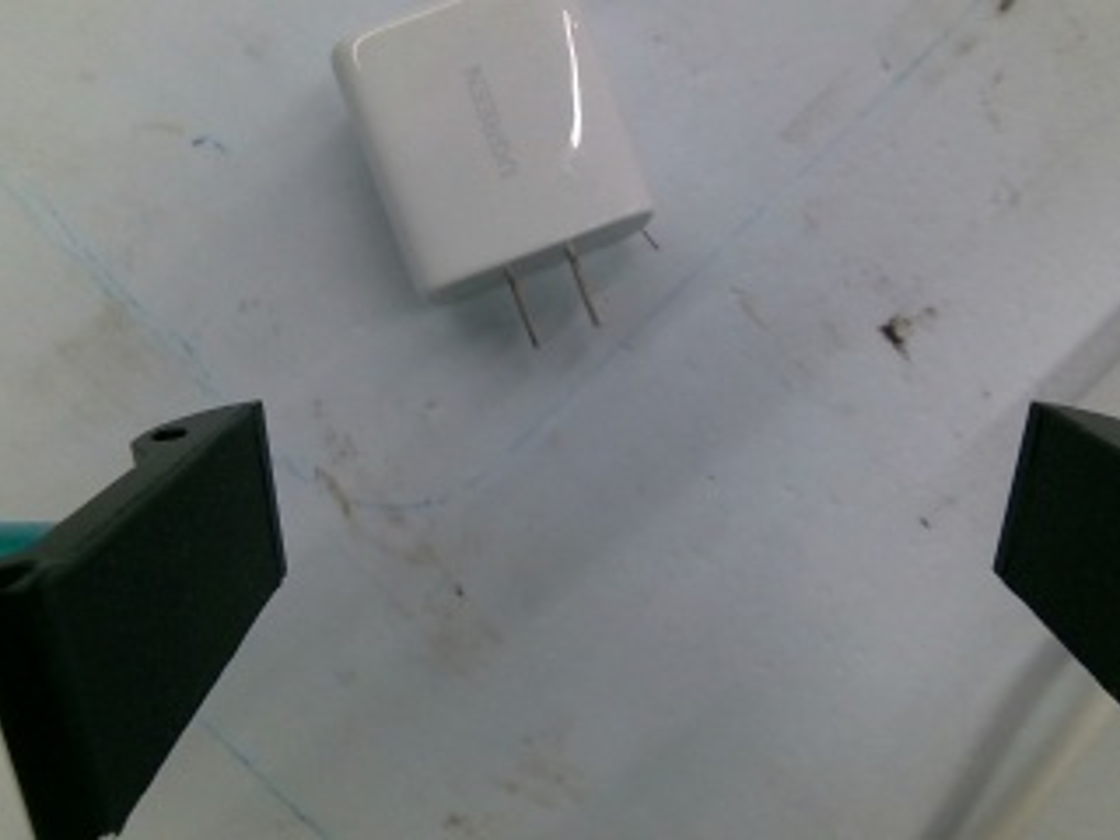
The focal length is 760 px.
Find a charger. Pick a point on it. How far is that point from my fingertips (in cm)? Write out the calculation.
Where the fingertips would meet: at (635, 470), depth ≈ 11.4 cm
Charger: at (495, 141), depth ≈ 13.5 cm
Forward = object depth - fingertip depth = 13.5 - 11.4 = 2.1 cm
Right of the fingertips ≈ -2.3 cm
Down from the fingertips ≈ -5.7 cm
Total distance = √(forward² + right² + down²) = √(2.1² + (-2.3)² + (-5.7)²) = 6.5 cm
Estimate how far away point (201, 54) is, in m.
0.16
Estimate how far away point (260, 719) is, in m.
0.16
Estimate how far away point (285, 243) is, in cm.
16.1
